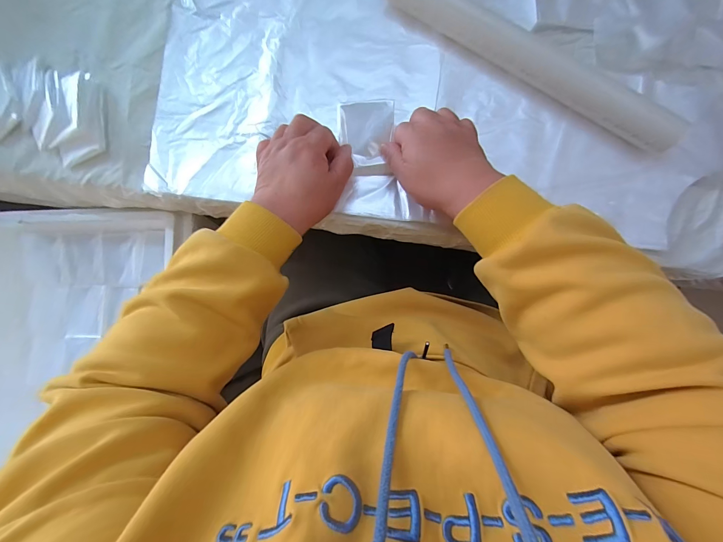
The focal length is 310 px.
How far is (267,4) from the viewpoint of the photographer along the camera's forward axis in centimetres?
38.6

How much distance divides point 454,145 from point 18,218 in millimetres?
619

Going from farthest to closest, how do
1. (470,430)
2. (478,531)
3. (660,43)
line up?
(660,43)
(470,430)
(478,531)

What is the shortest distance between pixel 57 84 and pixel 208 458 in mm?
482

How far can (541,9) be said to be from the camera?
362mm

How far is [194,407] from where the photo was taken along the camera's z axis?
255 millimetres

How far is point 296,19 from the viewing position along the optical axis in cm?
38.2

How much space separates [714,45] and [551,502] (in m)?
0.507

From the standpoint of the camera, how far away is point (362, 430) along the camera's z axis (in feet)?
0.634

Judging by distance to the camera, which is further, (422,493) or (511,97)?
(511,97)

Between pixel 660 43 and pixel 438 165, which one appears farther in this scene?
pixel 660 43

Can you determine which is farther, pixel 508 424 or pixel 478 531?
pixel 508 424

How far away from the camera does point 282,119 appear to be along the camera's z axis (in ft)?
1.233

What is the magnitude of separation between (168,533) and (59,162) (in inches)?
18.48

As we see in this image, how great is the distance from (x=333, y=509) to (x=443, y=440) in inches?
2.92

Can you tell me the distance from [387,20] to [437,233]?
267mm

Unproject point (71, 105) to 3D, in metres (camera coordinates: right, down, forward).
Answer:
(-0.346, -0.198, 0.375)

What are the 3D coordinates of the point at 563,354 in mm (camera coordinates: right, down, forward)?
(155, 64, 240)

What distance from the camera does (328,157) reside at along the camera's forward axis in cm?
34.0

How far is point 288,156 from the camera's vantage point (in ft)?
1.032

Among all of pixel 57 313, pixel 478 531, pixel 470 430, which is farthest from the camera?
pixel 57 313

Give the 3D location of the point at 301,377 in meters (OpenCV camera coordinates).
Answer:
(-0.051, 0.090, 0.264)

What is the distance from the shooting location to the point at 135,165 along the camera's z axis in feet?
1.276
